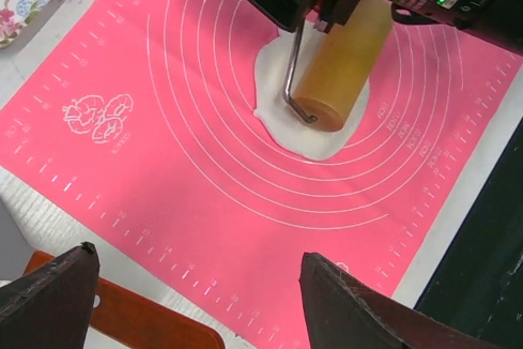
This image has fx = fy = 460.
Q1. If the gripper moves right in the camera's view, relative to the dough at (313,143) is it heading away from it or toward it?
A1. toward it

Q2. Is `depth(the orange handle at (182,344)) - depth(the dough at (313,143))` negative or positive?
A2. negative

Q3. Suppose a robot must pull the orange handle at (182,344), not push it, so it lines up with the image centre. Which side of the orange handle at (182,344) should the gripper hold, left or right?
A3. right

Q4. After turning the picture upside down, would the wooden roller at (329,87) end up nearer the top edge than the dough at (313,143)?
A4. no

